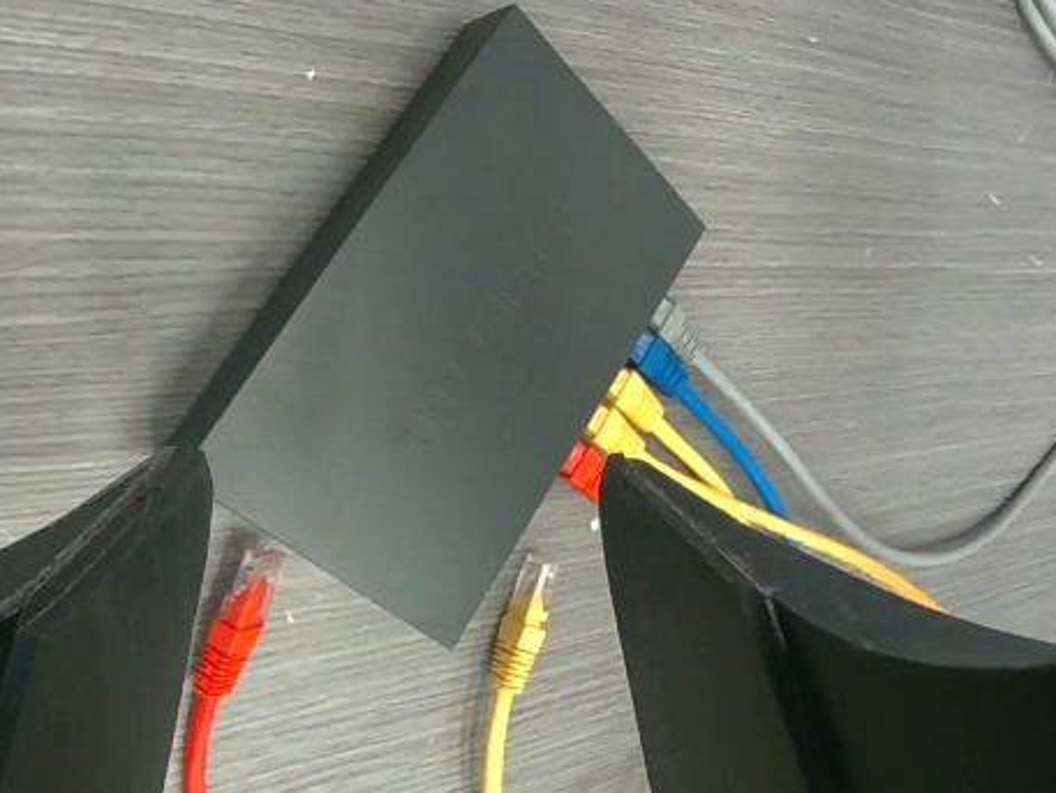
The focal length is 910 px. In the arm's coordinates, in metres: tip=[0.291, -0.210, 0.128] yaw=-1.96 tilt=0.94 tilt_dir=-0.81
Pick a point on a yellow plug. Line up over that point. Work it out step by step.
Yellow plug: at (523, 627)
Going straight down, the gripper lands at: (235, 422)
Error right in the picture ≈ 0.099 m
Error up in the picture ≈ -0.073 m
Picture right, in the arm's axes = (cos(yaw), sin(yaw)) = (cos(-1.96), sin(-1.96)) = (-0.379, -0.925)
Picture up, in the arm's axes = (-sin(yaw), cos(yaw)) = (0.925, -0.379)
Move = error right × picture right + error up × picture up = 0.099 × (-0.379, -0.925) + (-0.073) × (0.925, -0.379) = (-0.105, -0.064) m
Goal = tip + move = (0.291, -0.210) + (-0.105, -0.064) = (0.186, -0.274) m
Length of the move = √((-0.105)² + (-0.064)²) = 0.123 m
Lined up to begin with (within 0.02 m)? 0.123 ≥ 0.02, so no
